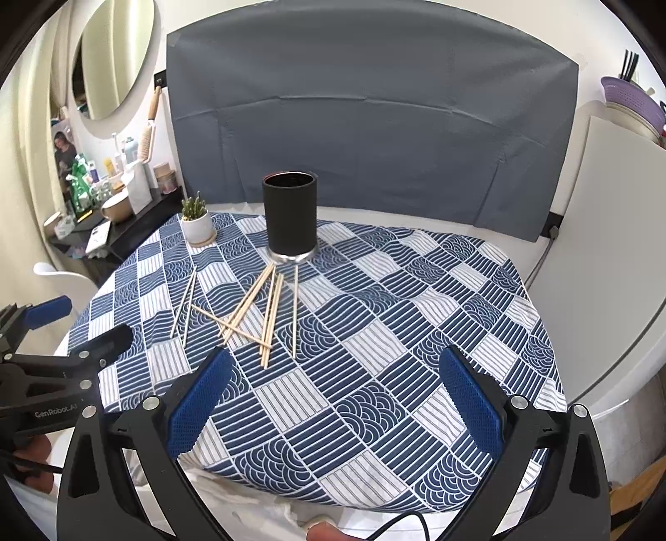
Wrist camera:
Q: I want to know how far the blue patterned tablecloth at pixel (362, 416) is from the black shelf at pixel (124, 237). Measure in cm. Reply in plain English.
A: Somewhere around 70.3 cm.
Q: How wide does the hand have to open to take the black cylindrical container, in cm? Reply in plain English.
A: About 9.9 cm.
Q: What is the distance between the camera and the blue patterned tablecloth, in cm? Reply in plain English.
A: Close to 29.2 cm.
